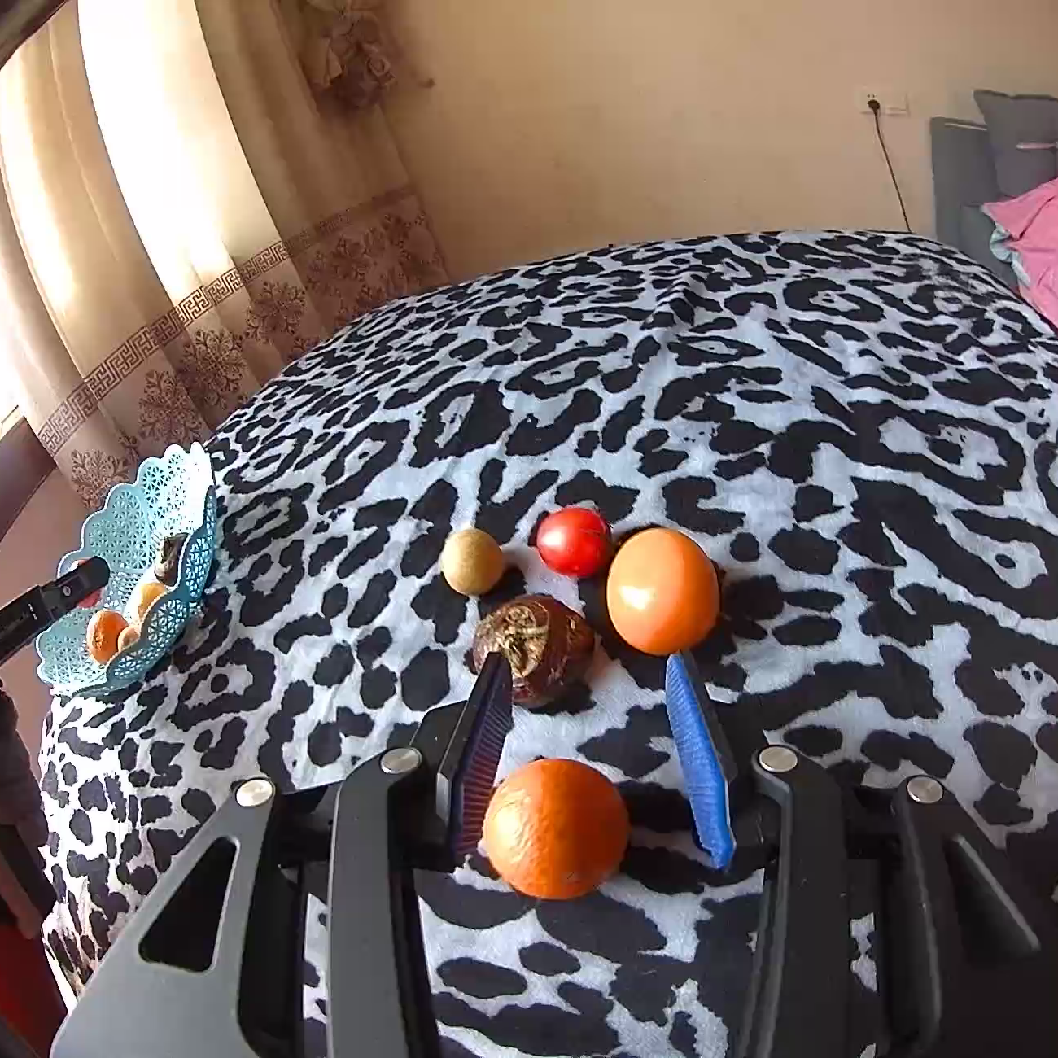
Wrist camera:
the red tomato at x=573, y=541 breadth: 2.8 centimeters
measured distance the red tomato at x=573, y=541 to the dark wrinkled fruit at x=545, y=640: 4.4 centimeters
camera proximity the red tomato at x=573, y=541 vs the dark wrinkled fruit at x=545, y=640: the dark wrinkled fruit
